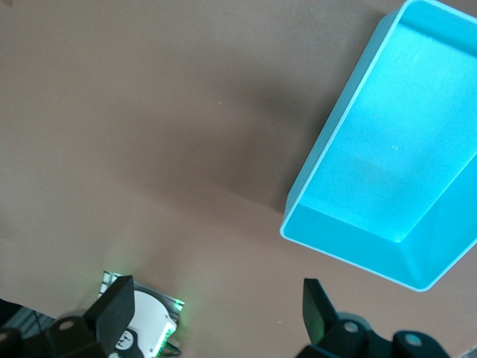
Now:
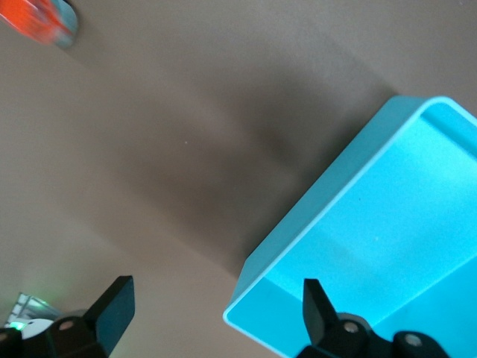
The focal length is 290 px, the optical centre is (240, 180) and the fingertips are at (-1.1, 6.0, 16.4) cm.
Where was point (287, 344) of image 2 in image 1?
[342, 252]
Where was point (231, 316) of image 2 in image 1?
[287, 232]
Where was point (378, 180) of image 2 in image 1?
[383, 90]
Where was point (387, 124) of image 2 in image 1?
[377, 41]
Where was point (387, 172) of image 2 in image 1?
[389, 84]
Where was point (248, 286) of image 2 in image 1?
[292, 206]
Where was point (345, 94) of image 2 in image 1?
[342, 27]
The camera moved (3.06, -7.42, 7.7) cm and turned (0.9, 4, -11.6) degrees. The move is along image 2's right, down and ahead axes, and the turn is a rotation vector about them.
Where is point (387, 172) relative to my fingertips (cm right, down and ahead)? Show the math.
In image 1: (389, 84)
Lens distortion: small
Without the rotation = (389, 84) rotated by (-0.9, -4, 11.6) degrees = (379, 121)
Disparity in y = 121 − 172 = -51 px
Pixels from centre = 121 − 180 = -59 px
Depth = (focal length × move down − pixels from centre × move ahead) / disparity = (290 × (-7.42) − (-59) × 7.7) / (-51) = (-2151.8 − (-454.3)) / (-51) = -1697.5 / (-51) = 33.3 cm
Right of the camera = (x − centre x) × depth / focal length = (387 − 240) × 33.3 / 290 = 16.9 cm
Down from the camera = (y − centre y) × depth / focal length = (172 − 180) × 33.3 / 290 = -0.9 cm
Offset = (right, down, depth) − fingertips = (16.9, -0.9, 33.3) − (-1.1, 6.0, 16.4) = (18.0, -6.9, 16.9) cm
Between the fingers? no
